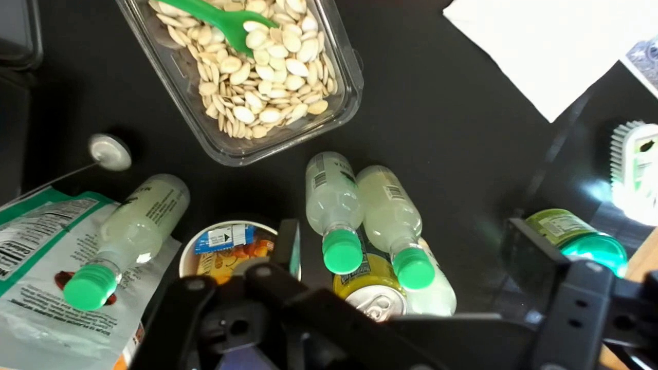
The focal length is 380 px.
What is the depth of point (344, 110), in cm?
31.2
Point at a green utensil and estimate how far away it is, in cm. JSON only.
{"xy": [227, 21], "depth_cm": 29.2}
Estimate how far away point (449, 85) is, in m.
0.374
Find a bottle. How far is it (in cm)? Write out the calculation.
Position in the image: (135, 229)
Opposite edges: (104, 221), (145, 262)
Size in the image = sqrt((145 - 104)^2 + (262 - 221)^2) = 58 px
Physical size: about 4.4 cm
Depth = focal length * physical size / size in the image = 380 * 4.4 / 58 = 28.8 cm
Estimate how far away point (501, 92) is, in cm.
38.0
